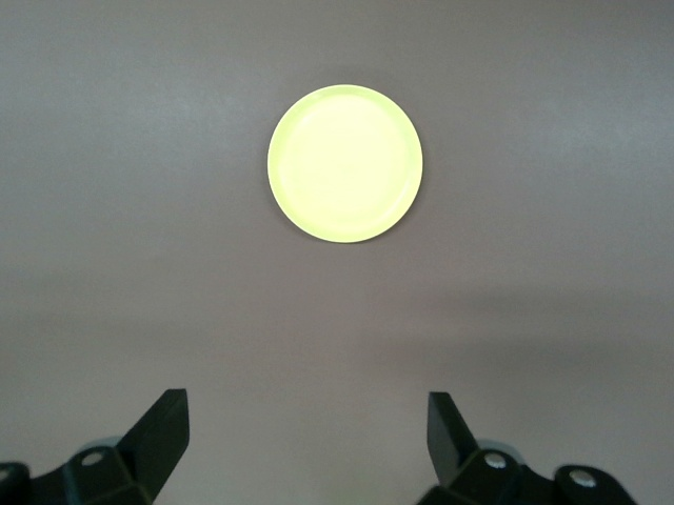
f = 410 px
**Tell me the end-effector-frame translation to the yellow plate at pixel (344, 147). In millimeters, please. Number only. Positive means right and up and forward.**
(20, 149, 348)

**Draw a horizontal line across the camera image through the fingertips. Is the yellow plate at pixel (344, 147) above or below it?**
Above

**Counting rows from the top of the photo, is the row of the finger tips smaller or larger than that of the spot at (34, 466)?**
Smaller

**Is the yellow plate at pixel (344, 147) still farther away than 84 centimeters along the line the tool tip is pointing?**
No

